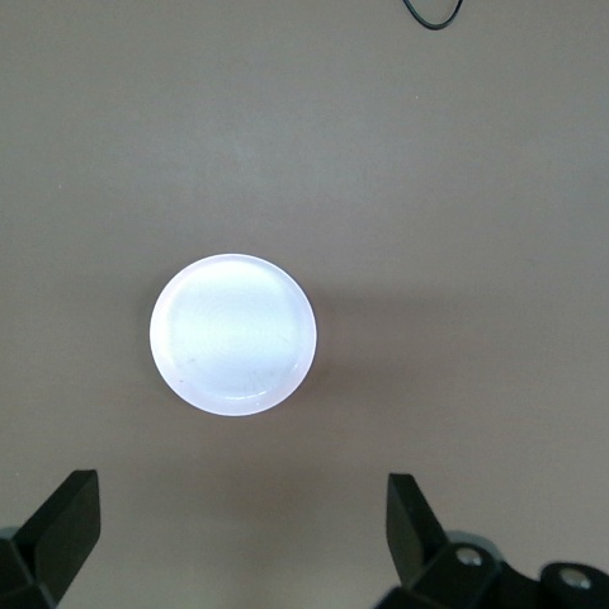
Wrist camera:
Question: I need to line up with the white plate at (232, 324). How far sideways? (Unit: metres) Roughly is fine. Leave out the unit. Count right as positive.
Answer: -0.04

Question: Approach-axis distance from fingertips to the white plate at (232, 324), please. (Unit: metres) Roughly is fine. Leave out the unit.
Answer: 0.40

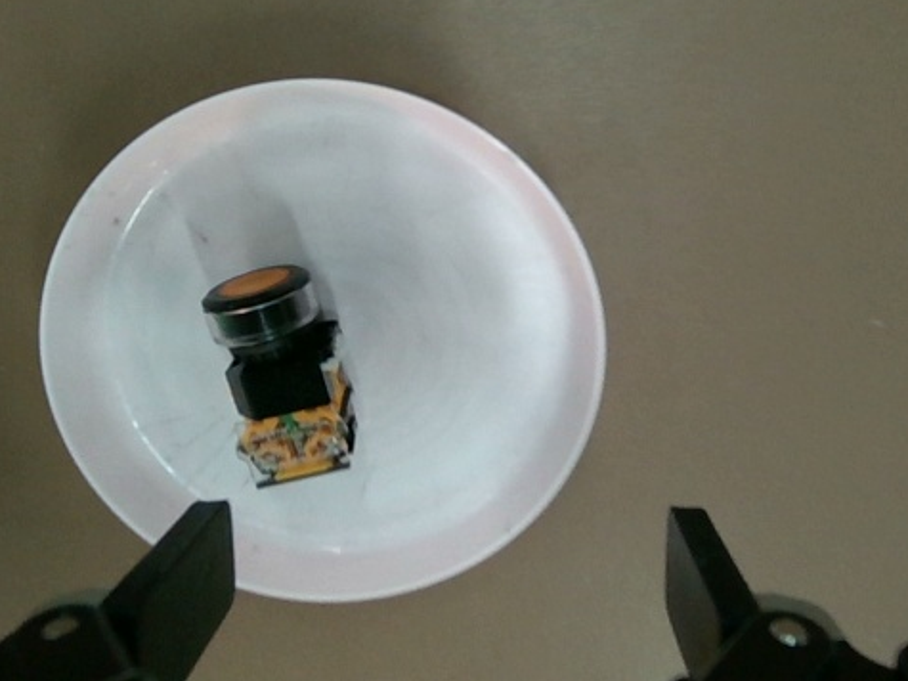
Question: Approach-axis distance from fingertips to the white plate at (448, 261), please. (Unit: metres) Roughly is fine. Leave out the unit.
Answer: 0.10

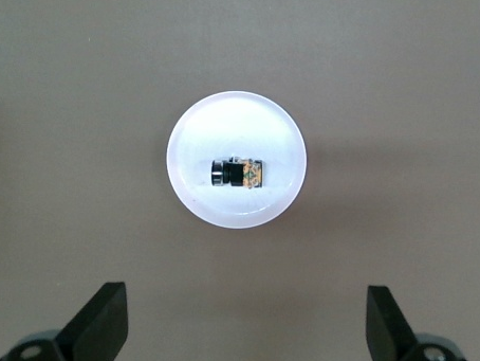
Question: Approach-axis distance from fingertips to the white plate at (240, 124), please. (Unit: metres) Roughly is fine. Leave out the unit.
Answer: 0.39

